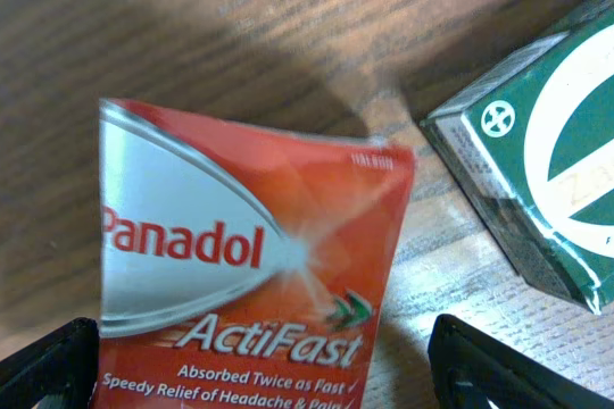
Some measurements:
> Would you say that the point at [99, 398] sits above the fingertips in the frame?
no
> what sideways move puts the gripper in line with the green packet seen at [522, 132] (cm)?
6.4 centimetres to the right
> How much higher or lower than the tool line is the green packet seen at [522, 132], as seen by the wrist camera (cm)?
4.9 centimetres up
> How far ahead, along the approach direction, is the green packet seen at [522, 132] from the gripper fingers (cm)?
1.5 centimetres
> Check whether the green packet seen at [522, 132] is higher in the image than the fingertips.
yes
